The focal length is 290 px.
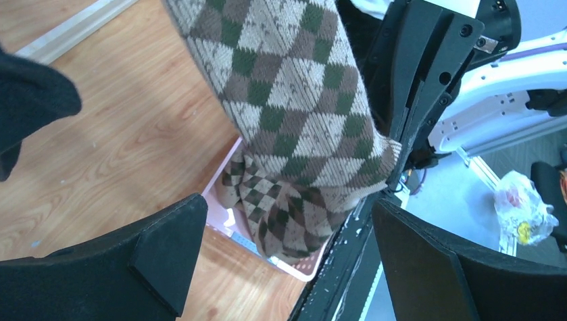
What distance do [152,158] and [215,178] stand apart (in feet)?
0.410

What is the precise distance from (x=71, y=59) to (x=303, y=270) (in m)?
0.488

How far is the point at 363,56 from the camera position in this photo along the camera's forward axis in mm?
225

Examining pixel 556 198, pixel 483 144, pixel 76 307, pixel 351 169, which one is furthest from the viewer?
pixel 556 198

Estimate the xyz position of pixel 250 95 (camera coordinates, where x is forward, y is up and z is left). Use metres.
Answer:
(0.128, 0.028, 0.014)

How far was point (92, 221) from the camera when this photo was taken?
0.398 metres

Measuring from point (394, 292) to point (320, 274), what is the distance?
1.504 feet

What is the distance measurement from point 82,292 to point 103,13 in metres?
0.574

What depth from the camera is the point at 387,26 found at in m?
0.208

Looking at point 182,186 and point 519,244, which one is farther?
point 519,244

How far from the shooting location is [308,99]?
0.136 metres

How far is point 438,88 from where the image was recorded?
19.0 centimetres

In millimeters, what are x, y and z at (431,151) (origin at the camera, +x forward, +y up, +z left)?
(613, 19, -315)

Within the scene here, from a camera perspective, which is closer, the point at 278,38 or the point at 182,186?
the point at 278,38

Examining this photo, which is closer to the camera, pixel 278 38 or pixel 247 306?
pixel 278 38

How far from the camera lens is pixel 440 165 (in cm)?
85.3

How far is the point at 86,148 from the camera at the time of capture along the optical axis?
42.4 centimetres

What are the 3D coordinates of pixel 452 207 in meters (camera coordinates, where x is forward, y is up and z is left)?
(0.816, -0.133, -0.482)

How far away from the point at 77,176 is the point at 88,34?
0.782ft

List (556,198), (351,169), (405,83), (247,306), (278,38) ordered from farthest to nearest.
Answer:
(556,198), (247,306), (405,83), (351,169), (278,38)

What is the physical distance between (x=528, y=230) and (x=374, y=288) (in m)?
0.654

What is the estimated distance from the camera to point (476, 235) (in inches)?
32.66

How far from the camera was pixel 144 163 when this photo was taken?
0.456 m
